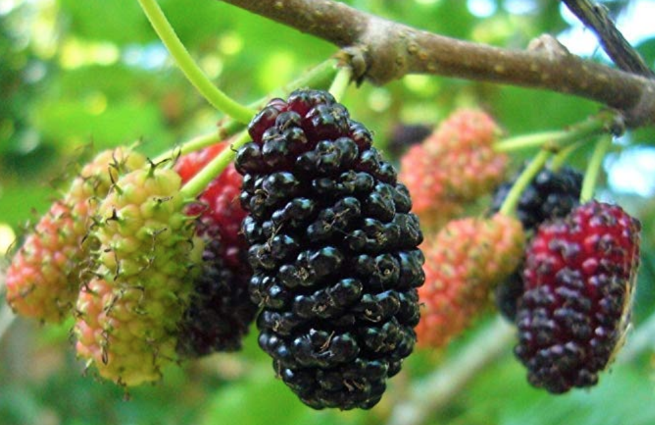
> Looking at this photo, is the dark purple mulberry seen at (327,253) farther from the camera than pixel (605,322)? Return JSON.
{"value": false}
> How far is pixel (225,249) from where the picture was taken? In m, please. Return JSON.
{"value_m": 0.123}
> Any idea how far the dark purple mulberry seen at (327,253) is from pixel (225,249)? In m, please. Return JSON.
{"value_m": 0.019}
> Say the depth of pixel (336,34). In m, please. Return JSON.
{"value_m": 0.123}
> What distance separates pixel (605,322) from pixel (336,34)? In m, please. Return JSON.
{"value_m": 0.039}
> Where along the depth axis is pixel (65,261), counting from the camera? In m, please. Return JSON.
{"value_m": 0.125}
